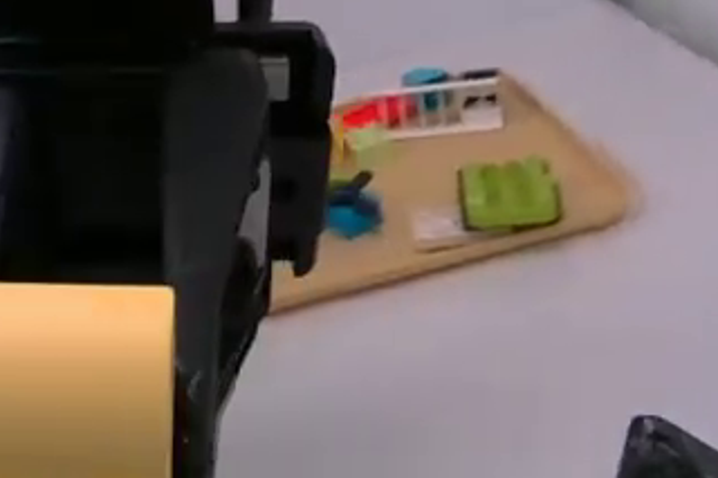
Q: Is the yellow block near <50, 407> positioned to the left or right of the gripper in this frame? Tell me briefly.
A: From the hand's current position, the yellow block near <50, 407> is to the left.
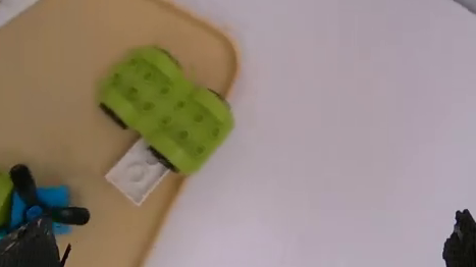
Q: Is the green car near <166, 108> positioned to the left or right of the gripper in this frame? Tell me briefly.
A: From the hand's current position, the green car near <166, 108> is to the left.
